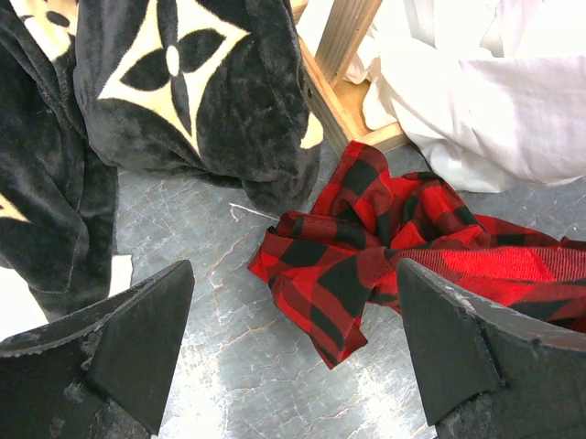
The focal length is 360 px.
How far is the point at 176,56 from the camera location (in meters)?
0.325

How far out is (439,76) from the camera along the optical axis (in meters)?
0.379

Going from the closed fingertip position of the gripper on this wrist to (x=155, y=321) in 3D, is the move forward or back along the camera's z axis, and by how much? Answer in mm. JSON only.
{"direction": "back", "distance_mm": 41}

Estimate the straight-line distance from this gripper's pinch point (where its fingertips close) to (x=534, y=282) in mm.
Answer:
105

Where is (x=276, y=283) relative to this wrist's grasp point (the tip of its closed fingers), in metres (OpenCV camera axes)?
(-0.018, 0.043, 0.190)

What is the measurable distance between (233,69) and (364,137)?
0.178 meters

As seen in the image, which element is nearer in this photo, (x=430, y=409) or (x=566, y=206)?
(x=430, y=409)

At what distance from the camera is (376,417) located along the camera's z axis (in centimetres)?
39.0

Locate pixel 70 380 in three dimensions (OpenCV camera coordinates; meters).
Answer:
(-0.044, 0.031, 0.068)

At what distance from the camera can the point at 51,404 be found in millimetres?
64

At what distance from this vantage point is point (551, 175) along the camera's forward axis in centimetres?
37.0

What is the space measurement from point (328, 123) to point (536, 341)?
423 millimetres

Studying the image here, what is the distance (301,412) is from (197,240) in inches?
8.74

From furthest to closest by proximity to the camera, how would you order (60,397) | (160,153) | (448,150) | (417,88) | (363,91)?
(363,91) > (448,150) > (417,88) > (160,153) > (60,397)

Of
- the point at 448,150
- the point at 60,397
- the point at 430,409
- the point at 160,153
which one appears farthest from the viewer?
the point at 448,150

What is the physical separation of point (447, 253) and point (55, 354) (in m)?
0.150

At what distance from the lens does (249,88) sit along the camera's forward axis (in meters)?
0.339

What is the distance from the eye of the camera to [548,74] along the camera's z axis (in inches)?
11.64

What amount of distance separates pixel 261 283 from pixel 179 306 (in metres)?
0.288

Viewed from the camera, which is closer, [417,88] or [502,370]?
[502,370]

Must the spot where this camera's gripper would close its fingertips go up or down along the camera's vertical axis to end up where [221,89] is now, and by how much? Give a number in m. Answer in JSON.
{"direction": "up", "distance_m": 0.140}

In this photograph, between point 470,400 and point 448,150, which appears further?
point 448,150

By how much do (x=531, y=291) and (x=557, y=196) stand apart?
0.450 metres

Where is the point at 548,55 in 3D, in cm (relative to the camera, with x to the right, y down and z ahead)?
(20.1, -13.1, 28.3)

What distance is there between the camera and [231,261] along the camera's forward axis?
418 mm

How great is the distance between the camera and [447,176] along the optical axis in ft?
1.564

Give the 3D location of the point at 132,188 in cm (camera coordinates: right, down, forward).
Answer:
(-19.9, -3.6, 42.6)
